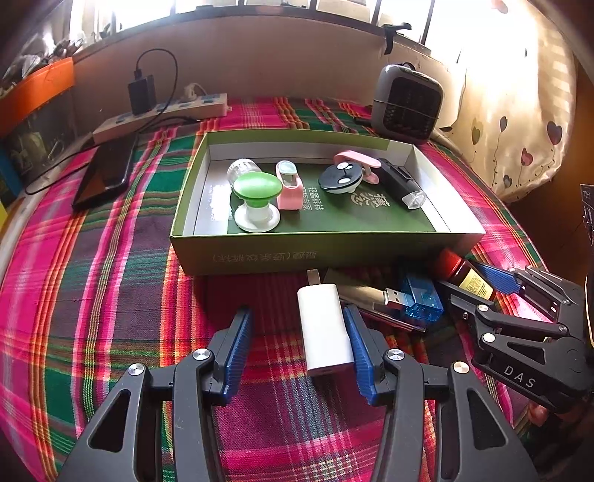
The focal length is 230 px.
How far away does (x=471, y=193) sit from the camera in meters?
0.267

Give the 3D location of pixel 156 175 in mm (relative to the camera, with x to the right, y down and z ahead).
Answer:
(-145, -79, 196)

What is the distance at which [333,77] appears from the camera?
382 millimetres

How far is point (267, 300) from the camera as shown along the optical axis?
0.439 ft

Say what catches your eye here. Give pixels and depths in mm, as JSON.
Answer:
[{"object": "power strip", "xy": [160, 115], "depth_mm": 270}, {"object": "red cap", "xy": [448, 264], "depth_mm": 136}, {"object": "black phone", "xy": [106, 174], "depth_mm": 181}, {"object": "green-topped stand", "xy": [256, 193], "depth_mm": 139}, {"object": "green box", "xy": [260, 256], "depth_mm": 127}, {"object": "grey heater", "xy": [407, 104], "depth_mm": 275}]

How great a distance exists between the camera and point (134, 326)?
0.109 meters

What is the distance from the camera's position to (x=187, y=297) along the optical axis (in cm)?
12.7

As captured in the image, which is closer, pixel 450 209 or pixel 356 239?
pixel 356 239

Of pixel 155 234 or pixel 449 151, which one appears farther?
pixel 449 151

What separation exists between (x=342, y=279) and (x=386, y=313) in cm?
3.4

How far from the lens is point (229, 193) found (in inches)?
7.25

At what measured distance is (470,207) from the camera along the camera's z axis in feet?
0.789

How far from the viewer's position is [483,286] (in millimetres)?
119

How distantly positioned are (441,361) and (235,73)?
1.737ft

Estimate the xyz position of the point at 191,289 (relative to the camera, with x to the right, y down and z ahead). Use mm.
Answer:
(-65, 23, 131)

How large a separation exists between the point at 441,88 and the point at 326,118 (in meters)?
0.215

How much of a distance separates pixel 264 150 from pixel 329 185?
8.4cm

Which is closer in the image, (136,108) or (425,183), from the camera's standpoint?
(425,183)
